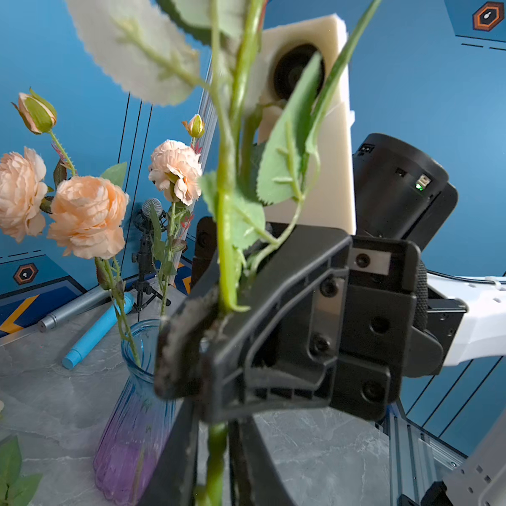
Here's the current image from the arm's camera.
Horizontal move in the image needed to bring the large green leaf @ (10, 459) to the vase: right.
Gripper direction (vertical, image) to get away from the large green leaf: up.
